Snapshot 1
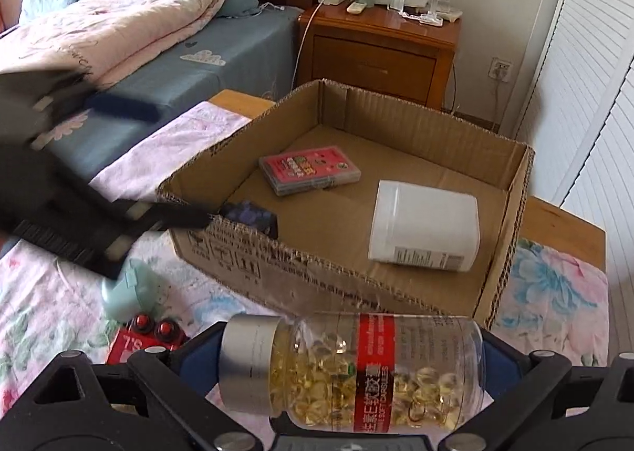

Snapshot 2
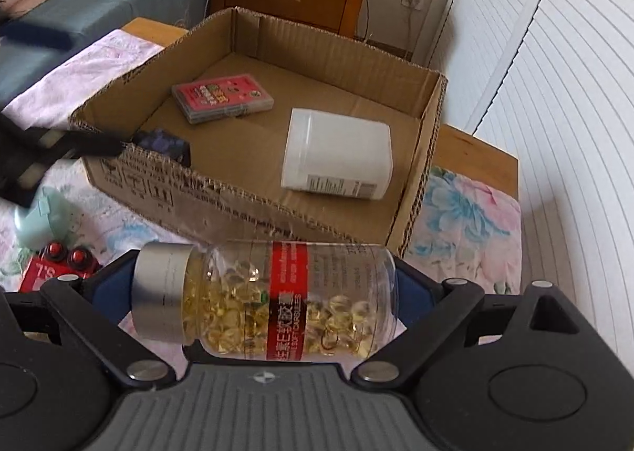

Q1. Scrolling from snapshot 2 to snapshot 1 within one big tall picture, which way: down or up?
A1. up

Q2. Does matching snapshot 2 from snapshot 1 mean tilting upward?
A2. no

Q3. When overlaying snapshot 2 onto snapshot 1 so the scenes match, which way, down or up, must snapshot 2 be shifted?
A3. down

